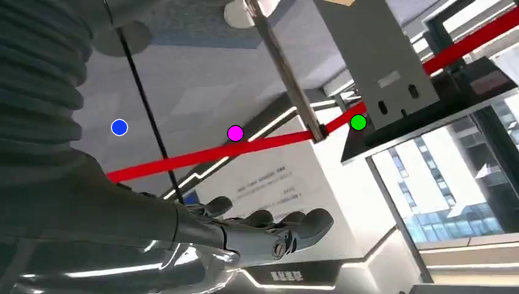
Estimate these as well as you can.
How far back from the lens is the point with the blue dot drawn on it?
Around 2.39 meters.

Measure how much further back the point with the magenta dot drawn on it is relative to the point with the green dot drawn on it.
Around 2.89 meters.

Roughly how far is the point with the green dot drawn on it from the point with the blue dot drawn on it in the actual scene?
Around 2.12 meters.

